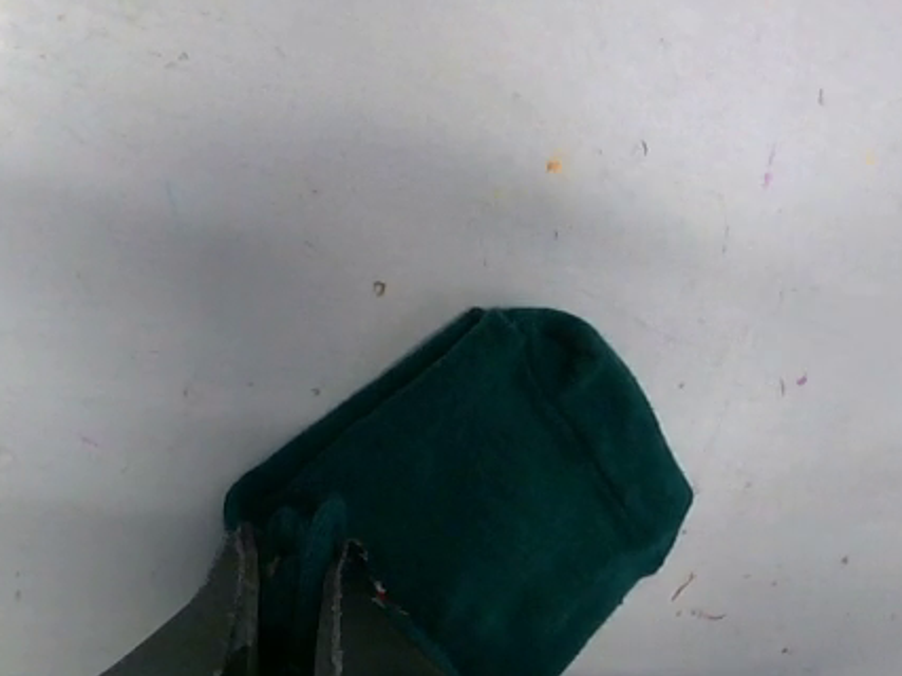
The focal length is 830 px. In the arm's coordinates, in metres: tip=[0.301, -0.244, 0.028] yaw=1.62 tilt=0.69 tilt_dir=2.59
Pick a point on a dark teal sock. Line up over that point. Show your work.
Dark teal sock: at (524, 484)
Spot straight below the gripper: (278, 526)
Error right in the picture ≈ 0.055 m
Error up in the picture ≈ 0.001 m
Picture right, in the arm's axes = (cos(yaw), sin(yaw)) = (cos(1.62), sin(1.62)) = (-0.049, 0.999)
Picture up, in the arm's axes = (-sin(yaw), cos(yaw)) = (-0.999, -0.049)
Move = error right * picture right + error up * picture up = 0.055 * (-0.049, 0.999) + 0.001 * (-0.999, -0.049) = (-0.004, 0.055) m
New position = tip + move = (0.301, -0.244) + (-0.004, 0.055) = (0.297, -0.189) m
Length of the move = sqrt((-0.004)^2 + 0.055^2) = 0.055 m
Lined up to begin with (within 0.02 m)? 0.055 >= 0.02, so no
